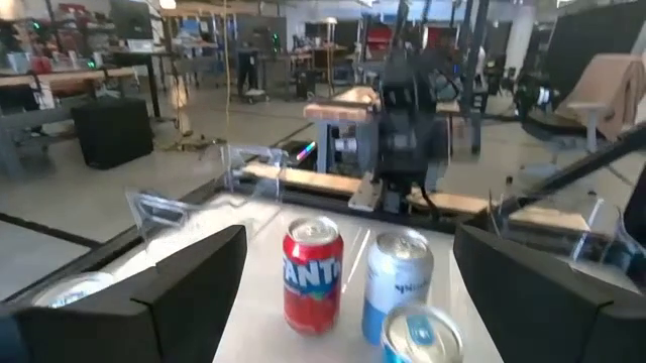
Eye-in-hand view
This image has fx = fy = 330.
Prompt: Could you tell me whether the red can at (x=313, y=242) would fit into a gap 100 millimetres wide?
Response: Yes

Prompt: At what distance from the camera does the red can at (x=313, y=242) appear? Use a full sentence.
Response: The range from the camera to the red can at (x=313, y=242) is 331 millimetres.

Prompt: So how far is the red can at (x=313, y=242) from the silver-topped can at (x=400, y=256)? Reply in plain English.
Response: Straight-line distance, the red can at (x=313, y=242) to the silver-topped can at (x=400, y=256): 86 millimetres.

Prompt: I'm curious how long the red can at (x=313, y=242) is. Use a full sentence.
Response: A ruler laid along the red can at (x=313, y=242) would read about 132 millimetres.

